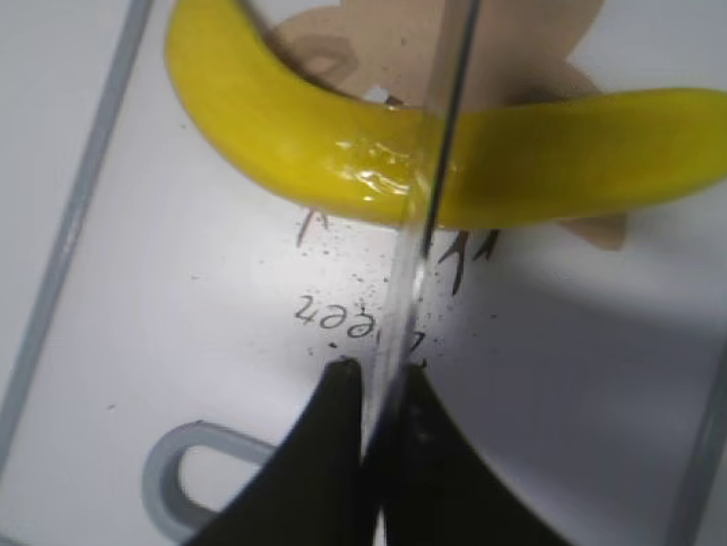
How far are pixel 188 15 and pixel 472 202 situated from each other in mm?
94

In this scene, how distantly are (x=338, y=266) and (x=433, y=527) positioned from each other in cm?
13.5

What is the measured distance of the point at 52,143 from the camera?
223 millimetres

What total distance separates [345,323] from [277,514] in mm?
135

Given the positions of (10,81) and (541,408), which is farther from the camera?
(10,81)

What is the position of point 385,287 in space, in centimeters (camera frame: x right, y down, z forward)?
(0.7, 0.4, 20.7)

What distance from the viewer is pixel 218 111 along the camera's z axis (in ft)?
0.593

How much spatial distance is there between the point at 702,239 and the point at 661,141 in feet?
0.159

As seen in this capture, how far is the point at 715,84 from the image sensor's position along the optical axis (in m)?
0.195

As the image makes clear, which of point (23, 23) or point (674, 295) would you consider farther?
point (23, 23)

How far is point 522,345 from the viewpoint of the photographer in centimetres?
20.2

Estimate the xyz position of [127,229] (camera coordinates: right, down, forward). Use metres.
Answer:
(-0.077, -0.014, 0.218)

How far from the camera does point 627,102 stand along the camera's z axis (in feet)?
0.533

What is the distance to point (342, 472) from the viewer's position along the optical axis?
3.61 inches

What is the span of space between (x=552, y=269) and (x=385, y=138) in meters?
0.069

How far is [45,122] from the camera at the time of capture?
225 mm

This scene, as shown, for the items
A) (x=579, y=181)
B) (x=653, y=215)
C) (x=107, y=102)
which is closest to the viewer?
(x=579, y=181)

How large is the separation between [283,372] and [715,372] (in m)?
0.129

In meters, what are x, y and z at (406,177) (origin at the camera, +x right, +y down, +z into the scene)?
(0.011, -0.024, 0.168)

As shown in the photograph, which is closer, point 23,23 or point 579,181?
point 579,181

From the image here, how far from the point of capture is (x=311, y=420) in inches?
3.82

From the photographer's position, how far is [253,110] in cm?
17.6

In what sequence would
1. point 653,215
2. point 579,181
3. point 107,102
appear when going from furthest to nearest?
1. point 107,102
2. point 653,215
3. point 579,181
